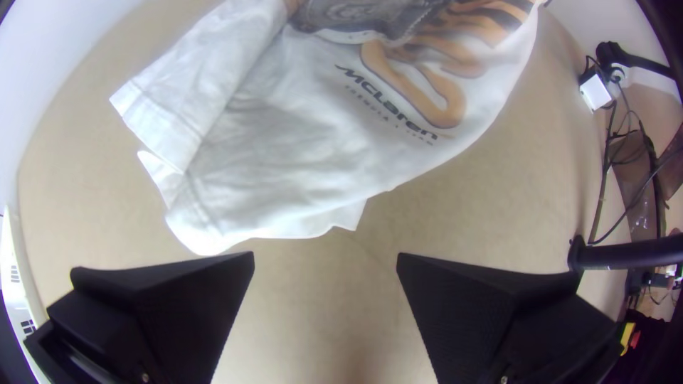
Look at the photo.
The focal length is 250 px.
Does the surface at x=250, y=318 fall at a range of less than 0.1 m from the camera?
Nope
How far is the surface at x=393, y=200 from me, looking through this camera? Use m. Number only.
0.176
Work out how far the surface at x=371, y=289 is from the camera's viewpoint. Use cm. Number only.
16.4
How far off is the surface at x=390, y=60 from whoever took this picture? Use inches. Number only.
6.6
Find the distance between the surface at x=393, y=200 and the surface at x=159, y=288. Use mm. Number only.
159
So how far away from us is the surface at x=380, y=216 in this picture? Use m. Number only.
0.174
